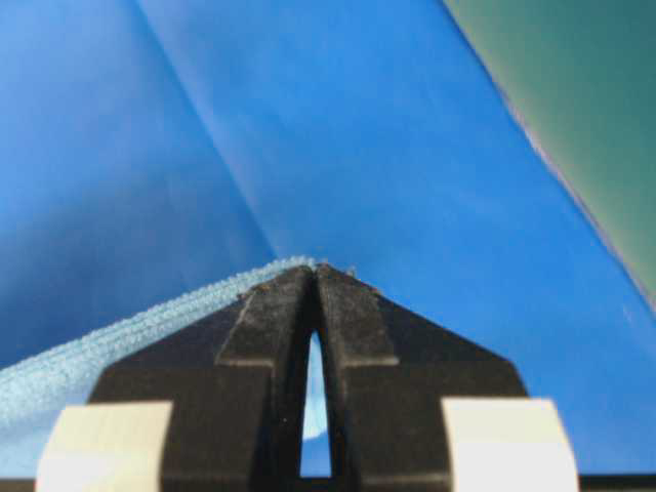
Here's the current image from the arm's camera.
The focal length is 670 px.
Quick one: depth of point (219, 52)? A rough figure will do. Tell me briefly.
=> The estimated depth of point (219, 52) from the camera is 36 centimetres.
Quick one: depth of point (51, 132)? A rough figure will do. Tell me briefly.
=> The estimated depth of point (51, 132) from the camera is 34 centimetres.
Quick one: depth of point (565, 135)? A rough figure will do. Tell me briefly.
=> The estimated depth of point (565, 135) from the camera is 36 centimetres.
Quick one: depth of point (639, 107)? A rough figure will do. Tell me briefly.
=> The estimated depth of point (639, 107) from the camera is 37 centimetres.
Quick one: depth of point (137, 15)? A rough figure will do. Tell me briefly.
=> The estimated depth of point (137, 15) from the camera is 37 centimetres.
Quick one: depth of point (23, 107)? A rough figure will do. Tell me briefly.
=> The estimated depth of point (23, 107) from the camera is 34 centimetres.
